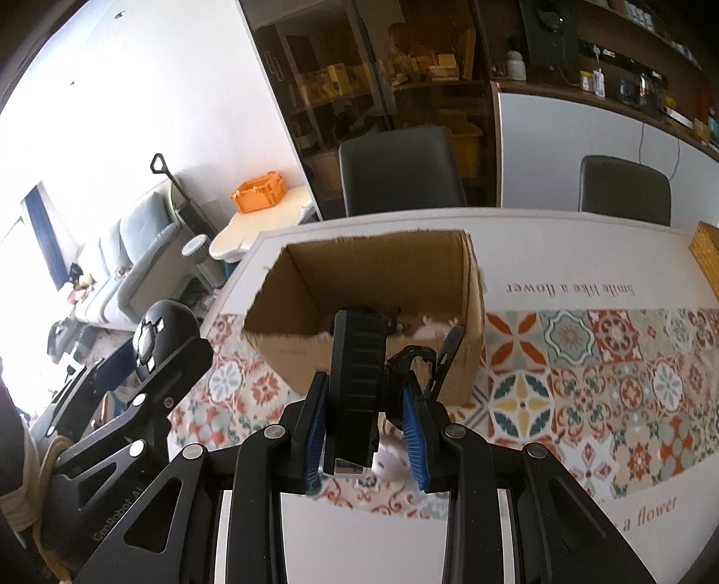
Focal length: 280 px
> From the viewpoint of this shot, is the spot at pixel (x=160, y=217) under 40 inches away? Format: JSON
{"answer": false}
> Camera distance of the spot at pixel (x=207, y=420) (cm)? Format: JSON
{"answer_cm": 38.2}
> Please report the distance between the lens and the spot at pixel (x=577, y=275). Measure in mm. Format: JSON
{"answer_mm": 385}
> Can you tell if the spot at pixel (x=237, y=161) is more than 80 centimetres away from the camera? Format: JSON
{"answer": true}
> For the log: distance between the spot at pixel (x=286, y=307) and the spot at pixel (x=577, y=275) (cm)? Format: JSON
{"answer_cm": 48.7}
